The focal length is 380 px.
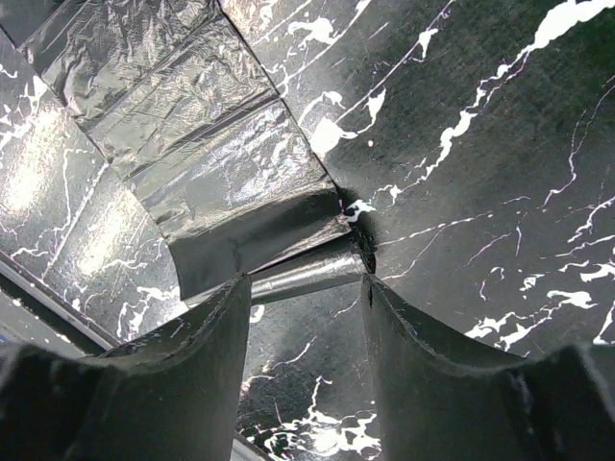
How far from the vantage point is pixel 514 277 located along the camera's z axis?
0.665 ft

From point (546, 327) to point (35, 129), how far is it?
0.331 m

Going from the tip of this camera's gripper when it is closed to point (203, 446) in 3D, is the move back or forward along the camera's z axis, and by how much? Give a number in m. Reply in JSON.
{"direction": "back", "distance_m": 0.068}

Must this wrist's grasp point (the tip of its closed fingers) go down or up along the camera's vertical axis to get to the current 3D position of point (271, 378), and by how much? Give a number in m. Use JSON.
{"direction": "down", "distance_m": 0.092}

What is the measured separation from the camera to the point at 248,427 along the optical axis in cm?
33.0

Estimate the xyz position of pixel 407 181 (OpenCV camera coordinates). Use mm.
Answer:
(49, -27, 193)

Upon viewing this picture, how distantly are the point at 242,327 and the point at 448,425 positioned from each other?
0.264ft

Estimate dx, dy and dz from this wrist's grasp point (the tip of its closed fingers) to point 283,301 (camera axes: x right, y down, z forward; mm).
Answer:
(-16, 25, 102)

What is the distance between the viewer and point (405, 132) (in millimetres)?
182

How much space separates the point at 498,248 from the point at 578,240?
3.7 cm

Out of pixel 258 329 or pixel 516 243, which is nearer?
pixel 516 243

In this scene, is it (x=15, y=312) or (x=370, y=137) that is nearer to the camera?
(x=370, y=137)

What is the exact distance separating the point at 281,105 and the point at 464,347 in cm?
15.1

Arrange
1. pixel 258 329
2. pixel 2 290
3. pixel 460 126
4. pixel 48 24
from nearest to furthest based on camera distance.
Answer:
pixel 460 126, pixel 48 24, pixel 258 329, pixel 2 290

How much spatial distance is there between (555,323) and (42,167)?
0.332 meters

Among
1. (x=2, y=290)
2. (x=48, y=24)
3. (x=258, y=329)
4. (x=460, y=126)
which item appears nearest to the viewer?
(x=460, y=126)

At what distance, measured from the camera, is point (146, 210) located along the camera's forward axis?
0.243 m

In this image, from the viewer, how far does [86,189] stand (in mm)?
248

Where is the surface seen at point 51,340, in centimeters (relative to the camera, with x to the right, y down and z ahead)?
(-23.6, 9.6, 33.9)

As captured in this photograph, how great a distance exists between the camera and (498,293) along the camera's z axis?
20.9 cm

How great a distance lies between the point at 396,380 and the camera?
8.9 centimetres

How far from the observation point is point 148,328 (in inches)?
11.77

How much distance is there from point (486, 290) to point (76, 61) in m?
0.262

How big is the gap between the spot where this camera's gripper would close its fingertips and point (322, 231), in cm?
5.7

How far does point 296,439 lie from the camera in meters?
0.320

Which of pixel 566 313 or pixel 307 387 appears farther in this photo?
pixel 307 387

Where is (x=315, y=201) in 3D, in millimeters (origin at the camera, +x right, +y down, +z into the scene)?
(2, -18, 208)
